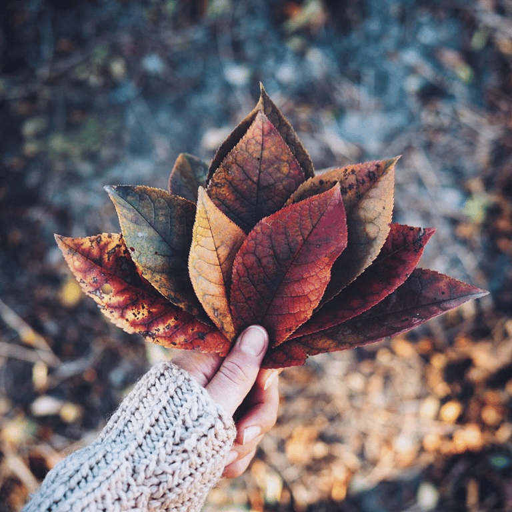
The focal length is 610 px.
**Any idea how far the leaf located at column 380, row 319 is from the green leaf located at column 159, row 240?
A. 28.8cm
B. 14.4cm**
B

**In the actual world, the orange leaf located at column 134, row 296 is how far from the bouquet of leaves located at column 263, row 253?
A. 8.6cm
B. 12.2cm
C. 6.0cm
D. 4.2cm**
A

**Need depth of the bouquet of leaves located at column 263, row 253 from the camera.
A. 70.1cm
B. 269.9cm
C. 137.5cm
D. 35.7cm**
D

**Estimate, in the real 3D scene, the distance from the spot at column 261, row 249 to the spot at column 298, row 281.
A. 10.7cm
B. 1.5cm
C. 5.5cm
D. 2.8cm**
D

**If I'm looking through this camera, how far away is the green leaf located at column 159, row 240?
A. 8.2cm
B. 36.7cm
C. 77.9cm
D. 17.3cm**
B

